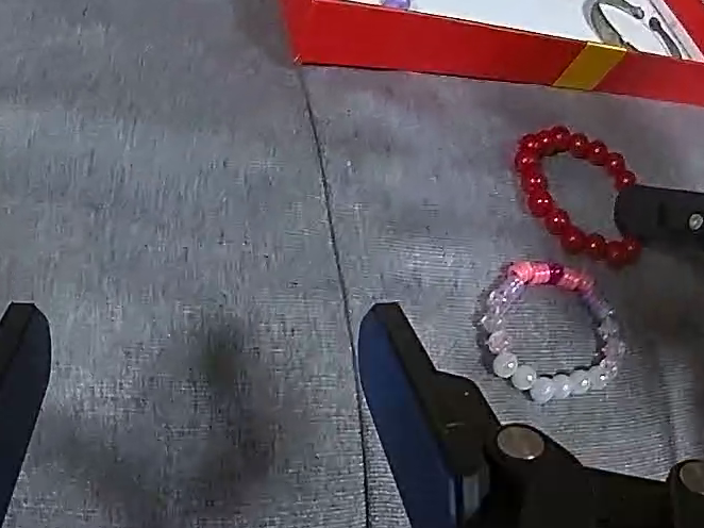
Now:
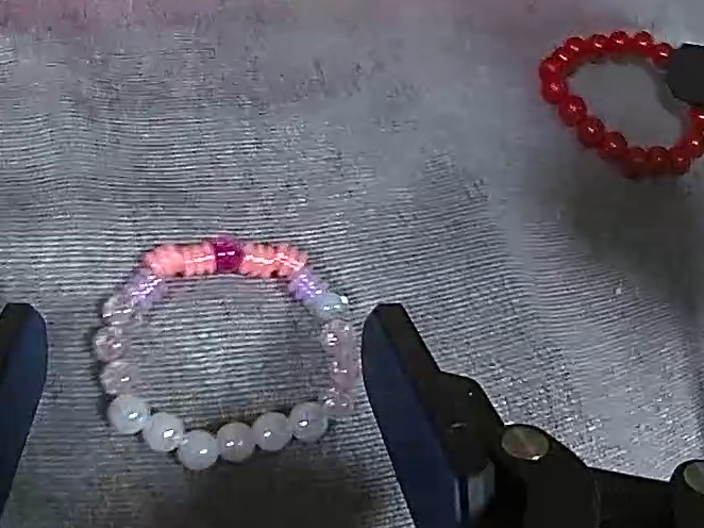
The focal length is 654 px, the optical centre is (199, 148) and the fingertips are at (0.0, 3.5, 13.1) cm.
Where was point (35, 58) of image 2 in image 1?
[414, 123]
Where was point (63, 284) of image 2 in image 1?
[459, 282]
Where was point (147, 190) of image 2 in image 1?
[499, 226]
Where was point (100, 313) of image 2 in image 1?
[483, 302]
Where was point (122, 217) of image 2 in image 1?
[489, 243]
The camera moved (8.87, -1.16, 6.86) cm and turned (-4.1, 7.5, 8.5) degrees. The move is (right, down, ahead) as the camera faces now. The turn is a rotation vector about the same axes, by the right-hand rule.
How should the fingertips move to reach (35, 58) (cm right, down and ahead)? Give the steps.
Match in image 1: (414, 123)
Lens distortion: small
With the camera's turn undone = (414, 123) rotated by (4.1, -7.5, -8.5) degrees = (315, 53)
Disparity in x = 315 − 35 = 280 px
Pixels from centre = 315 − 199 = 116 px
Depth = (focal length × move right − pixels from centre × move ahead) ÷ disparity = (654 × 8.87 − 116 × 6.86) ÷ 280 = (5800.98 − 795.76) ÷ 280 = 5005.22 ÷ 280 = 17.9 cm
Right of the camera = (x − centre x) × depth ÷ focal length = (35 − 199) × 17.9 ÷ 654 = -4.5 cm
Down from the camera = (y − centre y) × depth ÷ focal length = (58 − 148) × 17.9 ÷ 654 = -2.5 cm
Offset = (right, down, depth) − fingertips = (-4.5, -2.5, 17.9) − (0.0, 3.5, 13.1) = (-4.5, -6.0, 4.8) cm
Is that point where the fingertips would close? no
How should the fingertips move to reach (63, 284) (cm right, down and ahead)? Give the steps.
Match in image 1: (459, 282)
Lens distortion: too large to triangulate
Estimated depth ≈ 13.3 cm
Right of the camera ≈ -2.9 cm
Down from the camera ≈ 2.9 cm
Offset = (right, down, depth) − fingertips = (-2.9, 2.9, 13.3) − (0.0, 3.5, 13.1) = (-2.9, -0.6, 0.2) cm
Is that point where the fingertips would close? maybe
